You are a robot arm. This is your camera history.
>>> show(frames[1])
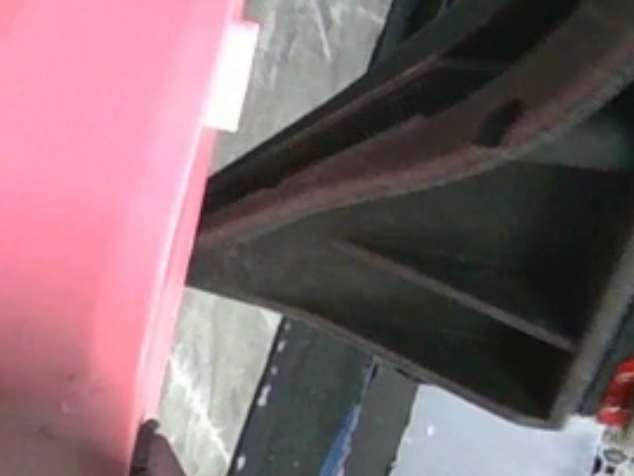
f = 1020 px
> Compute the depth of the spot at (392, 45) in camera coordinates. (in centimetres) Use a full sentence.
In camera coordinates, the spot at (392, 45) has a depth of 33.4 centimetres.
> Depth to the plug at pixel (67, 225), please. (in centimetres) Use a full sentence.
The camera is separated from the plug at pixel (67, 225) by 9.3 centimetres.
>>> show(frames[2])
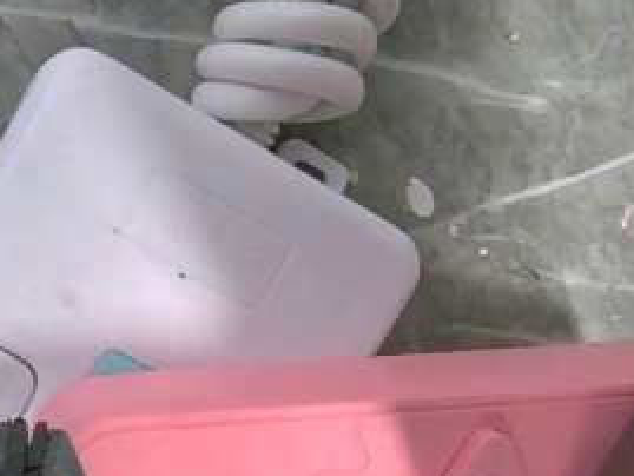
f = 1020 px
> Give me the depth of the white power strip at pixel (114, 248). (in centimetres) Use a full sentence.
The white power strip at pixel (114, 248) is at a depth of 17.6 centimetres.
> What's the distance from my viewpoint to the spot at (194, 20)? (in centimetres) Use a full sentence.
The camera sees the spot at (194, 20) at a depth of 20.9 centimetres.
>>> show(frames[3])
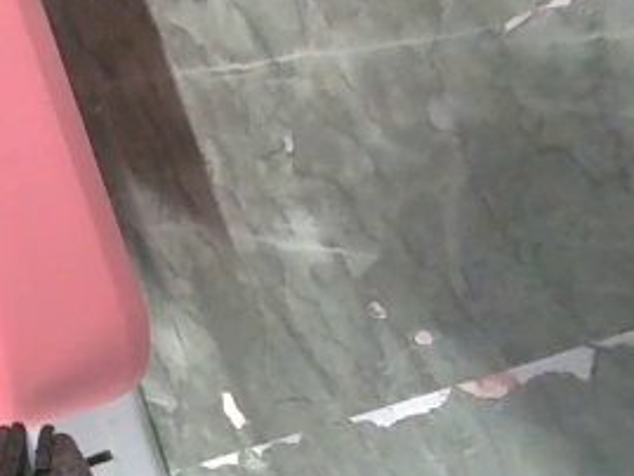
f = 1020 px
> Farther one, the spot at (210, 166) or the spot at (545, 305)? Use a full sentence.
Looking at the spot at (210, 166) and the spot at (545, 305), the one further back is the spot at (210, 166).
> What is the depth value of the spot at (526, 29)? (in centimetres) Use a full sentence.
The spot at (526, 29) has a depth from the camera of 12.2 centimetres.
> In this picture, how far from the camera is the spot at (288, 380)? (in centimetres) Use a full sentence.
In camera coordinates, the spot at (288, 380) has a depth of 17.8 centimetres.
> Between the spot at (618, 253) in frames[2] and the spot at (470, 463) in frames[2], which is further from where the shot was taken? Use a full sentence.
Ranking the spot at (470, 463) in frames[2] and the spot at (618, 253) in frames[2] by depth, the farther comes out as the spot at (618, 253) in frames[2].
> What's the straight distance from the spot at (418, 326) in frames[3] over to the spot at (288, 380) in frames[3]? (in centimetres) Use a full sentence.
The distance separating the spot at (418, 326) in frames[3] and the spot at (288, 380) in frames[3] is roughly 3.7 centimetres.
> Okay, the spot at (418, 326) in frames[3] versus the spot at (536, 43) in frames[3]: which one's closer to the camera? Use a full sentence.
Depth-wise, of the spot at (418, 326) in frames[3] and the spot at (536, 43) in frames[3], the nearer is the spot at (536, 43) in frames[3].
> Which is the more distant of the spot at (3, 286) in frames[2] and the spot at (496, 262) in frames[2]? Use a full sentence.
Comparing how far the spot at (3, 286) in frames[2] and the spot at (496, 262) in frames[2] are from the camera, the farther is the spot at (496, 262) in frames[2].
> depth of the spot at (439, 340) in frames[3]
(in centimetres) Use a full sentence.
From the lens, the spot at (439, 340) in frames[3] is about 14.6 centimetres away.
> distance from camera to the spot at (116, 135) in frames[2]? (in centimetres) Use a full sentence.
From where the picture was taken, the spot at (116, 135) in frames[2] is about 17.5 centimetres away.
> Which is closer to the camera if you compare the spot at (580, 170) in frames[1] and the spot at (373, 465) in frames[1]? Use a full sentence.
Between the spot at (580, 170) in frames[1] and the spot at (373, 465) in frames[1], the one that comes first in depth is the spot at (580, 170) in frames[1].
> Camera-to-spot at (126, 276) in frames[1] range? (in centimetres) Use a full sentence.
Relative to the camera, the spot at (126, 276) in frames[1] sits at a depth of 9.4 centimetres.
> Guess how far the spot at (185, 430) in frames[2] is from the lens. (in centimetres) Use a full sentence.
Relative to the camera, the spot at (185, 430) in frames[2] sits at a depth of 15.0 centimetres.
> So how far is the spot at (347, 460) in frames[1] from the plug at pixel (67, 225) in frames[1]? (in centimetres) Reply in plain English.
Straight-line distance, the spot at (347, 460) in frames[1] to the plug at pixel (67, 225) in frames[1]: 28.1 centimetres.
